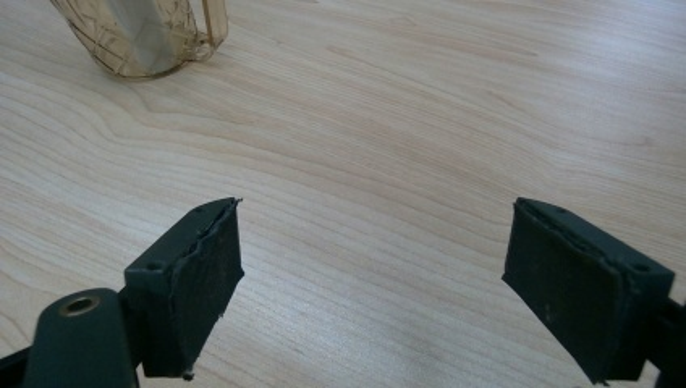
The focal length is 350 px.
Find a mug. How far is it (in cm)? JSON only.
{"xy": [146, 37], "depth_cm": 21.4}
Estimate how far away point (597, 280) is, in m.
0.07
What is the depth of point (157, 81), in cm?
23.2
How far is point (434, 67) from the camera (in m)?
0.25
